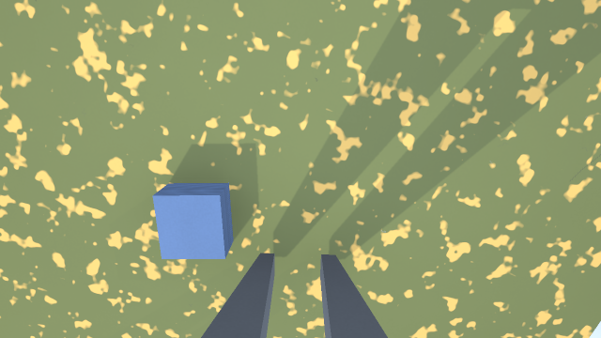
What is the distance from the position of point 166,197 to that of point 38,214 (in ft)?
0.189

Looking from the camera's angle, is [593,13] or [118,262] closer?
[593,13]

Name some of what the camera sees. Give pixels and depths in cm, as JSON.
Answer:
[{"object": "block", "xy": [193, 221], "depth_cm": 11.0}]

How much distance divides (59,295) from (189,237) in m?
0.070

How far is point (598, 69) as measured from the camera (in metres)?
0.107

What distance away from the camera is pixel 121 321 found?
0.450ft

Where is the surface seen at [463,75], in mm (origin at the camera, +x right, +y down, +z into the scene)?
(53, -30, 108)

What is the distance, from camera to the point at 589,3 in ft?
0.334

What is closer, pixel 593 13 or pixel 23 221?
pixel 593 13

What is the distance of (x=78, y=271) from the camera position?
0.131 meters

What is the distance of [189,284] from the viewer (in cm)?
13.2

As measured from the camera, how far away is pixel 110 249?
128 millimetres

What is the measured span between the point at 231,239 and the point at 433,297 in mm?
82

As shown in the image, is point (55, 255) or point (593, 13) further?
point (55, 255)

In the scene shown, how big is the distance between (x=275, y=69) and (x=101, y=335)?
13.1cm

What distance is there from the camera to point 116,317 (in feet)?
0.448

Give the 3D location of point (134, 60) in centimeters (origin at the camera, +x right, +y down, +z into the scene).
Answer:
(-5.4, -3.6, 10.9)

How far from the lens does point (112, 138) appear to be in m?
0.116
